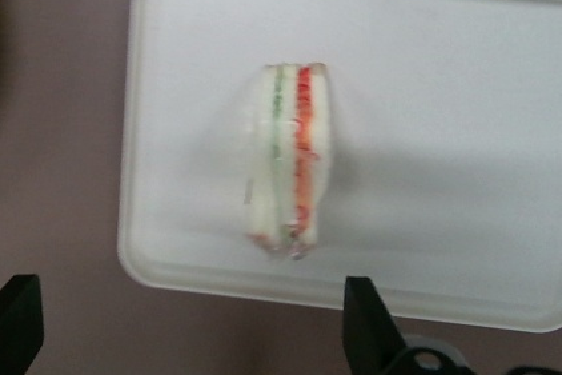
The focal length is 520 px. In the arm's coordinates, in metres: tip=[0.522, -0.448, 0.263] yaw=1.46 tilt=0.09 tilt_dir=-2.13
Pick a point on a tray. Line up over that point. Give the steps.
Tray: at (472, 139)
Going straight down, the gripper lands at: (245, 142)
Offset right in the picture ~ 0.177 m
Offset up in the picture ~ 0.004 m
Picture right, in the arm's axes = (cos(yaw), sin(yaw)) = (cos(1.46), sin(1.46)) = (0.111, 0.994)
Picture up, in the arm's axes = (-sin(yaw), cos(yaw)) = (-0.994, 0.111)
Move = offset right * picture right + offset up * picture up = 0.177 * (0.111, 0.994) + 0.004 * (-0.994, 0.111) = (0.016, 0.176) m
New position = tip + move = (0.522, -0.448) + (0.016, 0.176) = (0.538, -0.272) m
Distance to move = sqrt(0.016**2 + 0.176**2) = 0.177 m
Lined up before moving (within 0.02 m)? 0.177 >= 0.02, so no
